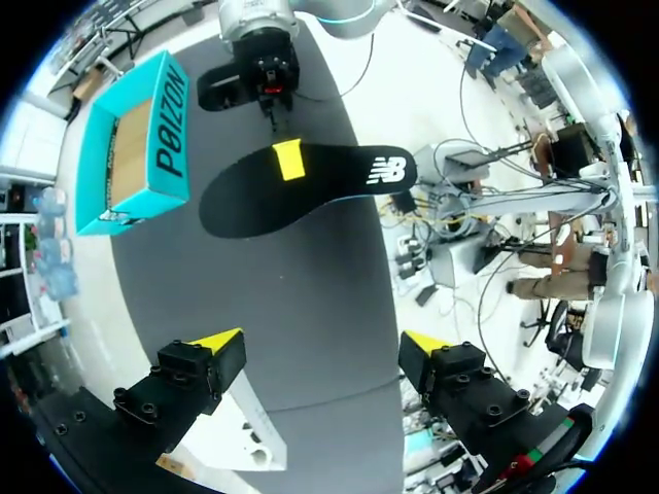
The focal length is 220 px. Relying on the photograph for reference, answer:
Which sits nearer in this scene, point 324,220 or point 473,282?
point 324,220

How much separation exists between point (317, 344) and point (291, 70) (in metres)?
0.50

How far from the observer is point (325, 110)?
0.44 meters

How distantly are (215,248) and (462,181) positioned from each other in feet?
3.87

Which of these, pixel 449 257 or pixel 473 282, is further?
pixel 473 282

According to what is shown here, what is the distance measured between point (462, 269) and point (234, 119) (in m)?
1.16

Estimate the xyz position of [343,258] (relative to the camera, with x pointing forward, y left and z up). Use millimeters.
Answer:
(464, -35, -13)

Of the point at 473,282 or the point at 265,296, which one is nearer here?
the point at 265,296

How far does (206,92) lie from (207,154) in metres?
0.30

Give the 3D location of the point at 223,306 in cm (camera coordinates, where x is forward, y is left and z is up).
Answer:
(43.8, 23.0, -11.9)

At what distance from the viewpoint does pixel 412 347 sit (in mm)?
91

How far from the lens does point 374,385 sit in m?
0.50

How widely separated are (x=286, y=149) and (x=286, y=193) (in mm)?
46

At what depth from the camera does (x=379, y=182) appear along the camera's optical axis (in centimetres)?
23.4

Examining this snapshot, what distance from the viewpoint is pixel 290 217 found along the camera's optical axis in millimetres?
218

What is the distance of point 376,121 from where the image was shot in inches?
48.16

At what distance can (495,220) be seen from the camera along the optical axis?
3.049 feet

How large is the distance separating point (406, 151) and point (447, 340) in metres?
1.60

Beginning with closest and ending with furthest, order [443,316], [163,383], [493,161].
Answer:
[163,383]
[493,161]
[443,316]

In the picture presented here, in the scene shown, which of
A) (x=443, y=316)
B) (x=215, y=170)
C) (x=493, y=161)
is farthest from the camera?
(x=443, y=316)

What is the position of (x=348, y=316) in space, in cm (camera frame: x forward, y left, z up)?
(47.5, -4.8, -14.4)

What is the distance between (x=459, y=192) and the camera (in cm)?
93.8

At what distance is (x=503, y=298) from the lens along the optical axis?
1.43 meters
